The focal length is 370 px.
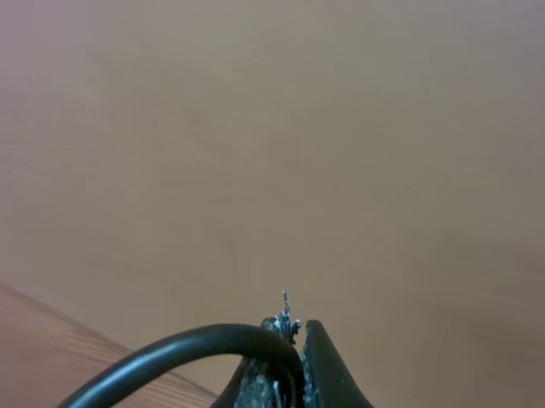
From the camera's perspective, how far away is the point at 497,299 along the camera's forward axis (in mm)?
234

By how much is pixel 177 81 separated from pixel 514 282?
0.878 feet

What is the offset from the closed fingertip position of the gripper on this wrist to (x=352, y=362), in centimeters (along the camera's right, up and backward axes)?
(6.9, -11.6, -25.0)

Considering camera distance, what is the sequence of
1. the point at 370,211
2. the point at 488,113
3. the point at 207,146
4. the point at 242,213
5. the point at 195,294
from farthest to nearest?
the point at 195,294 → the point at 242,213 → the point at 207,146 → the point at 370,211 → the point at 488,113

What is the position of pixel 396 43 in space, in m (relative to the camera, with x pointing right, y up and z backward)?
(0.066, 0.085, -0.188)

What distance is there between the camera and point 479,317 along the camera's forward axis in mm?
248

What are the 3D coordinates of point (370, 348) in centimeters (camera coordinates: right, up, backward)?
(8.8, -12.9, -32.2)

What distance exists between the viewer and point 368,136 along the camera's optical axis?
0.730 ft

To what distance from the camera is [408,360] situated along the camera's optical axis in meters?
0.31

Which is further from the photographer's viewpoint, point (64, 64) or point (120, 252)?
point (120, 252)

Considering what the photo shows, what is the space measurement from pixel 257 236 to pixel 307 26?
17.3 cm

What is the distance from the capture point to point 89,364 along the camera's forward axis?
59.2 centimetres

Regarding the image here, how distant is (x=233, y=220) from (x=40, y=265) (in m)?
0.42

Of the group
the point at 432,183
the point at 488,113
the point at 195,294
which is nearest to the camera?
the point at 488,113

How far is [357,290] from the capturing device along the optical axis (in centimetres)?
29.4

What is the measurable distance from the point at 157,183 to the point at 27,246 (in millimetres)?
354

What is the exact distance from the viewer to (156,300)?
0.47 meters

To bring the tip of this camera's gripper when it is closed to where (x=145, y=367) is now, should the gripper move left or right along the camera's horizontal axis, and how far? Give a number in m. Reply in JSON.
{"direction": "left", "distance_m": 0.029}

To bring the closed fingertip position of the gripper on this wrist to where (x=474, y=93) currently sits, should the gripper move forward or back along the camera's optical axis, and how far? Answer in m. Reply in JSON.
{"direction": "forward", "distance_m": 0.086}

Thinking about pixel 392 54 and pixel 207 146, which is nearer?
pixel 392 54

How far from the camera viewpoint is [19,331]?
66.0 centimetres

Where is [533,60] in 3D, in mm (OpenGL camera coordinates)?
(122, 67, -161)

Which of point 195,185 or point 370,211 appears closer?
point 370,211

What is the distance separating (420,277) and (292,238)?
102mm

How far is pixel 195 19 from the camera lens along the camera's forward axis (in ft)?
0.79

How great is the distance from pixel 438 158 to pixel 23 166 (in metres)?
0.46

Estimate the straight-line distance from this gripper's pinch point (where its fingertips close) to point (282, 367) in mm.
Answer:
27
